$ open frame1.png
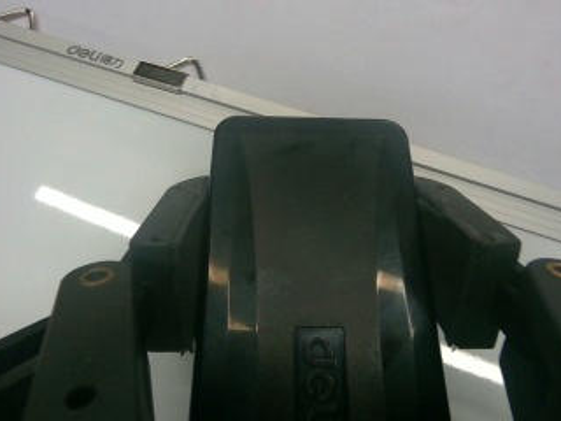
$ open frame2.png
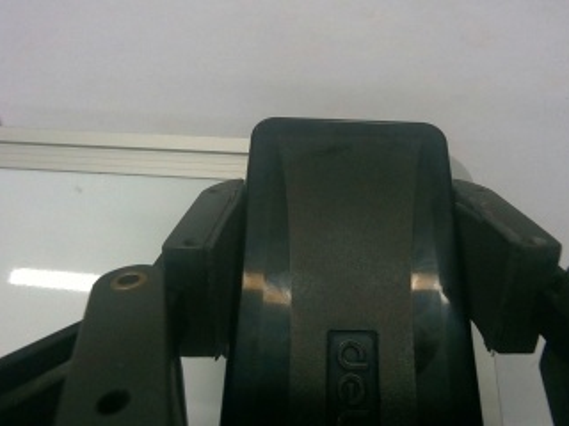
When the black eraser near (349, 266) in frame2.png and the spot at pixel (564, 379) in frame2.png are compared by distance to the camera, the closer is the spot at pixel (564, 379) in frame2.png.
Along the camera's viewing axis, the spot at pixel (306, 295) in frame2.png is 7.8 cm out.
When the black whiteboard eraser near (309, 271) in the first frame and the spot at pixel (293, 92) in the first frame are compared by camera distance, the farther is the spot at pixel (293, 92) in the first frame.
